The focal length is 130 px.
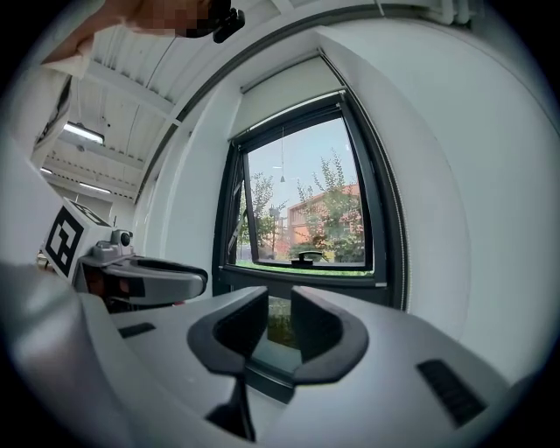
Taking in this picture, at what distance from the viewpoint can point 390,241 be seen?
0.967ft

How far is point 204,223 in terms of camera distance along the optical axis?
0.60 m

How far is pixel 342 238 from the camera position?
22.73 inches

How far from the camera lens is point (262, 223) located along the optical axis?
0.81 metres

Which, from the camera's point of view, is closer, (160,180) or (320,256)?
(320,256)

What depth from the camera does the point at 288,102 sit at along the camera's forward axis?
53.6 cm

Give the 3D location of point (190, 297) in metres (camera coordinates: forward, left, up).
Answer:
(0.113, 0.094, -0.079)

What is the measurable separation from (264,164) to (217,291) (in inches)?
30.80

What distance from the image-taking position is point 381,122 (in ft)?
0.88

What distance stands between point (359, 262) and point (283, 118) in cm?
80.4

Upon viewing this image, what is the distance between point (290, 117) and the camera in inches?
22.63

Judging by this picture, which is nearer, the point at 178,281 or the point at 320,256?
the point at 178,281

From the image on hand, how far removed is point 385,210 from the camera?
320 millimetres

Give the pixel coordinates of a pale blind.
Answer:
(288, 92)

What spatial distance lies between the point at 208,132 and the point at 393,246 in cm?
97.4

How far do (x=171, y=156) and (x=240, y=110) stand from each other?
100.6 centimetres

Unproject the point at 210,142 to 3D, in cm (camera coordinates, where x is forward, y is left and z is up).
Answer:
(63.7, 39.6, 45.7)

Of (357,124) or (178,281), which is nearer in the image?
(178,281)
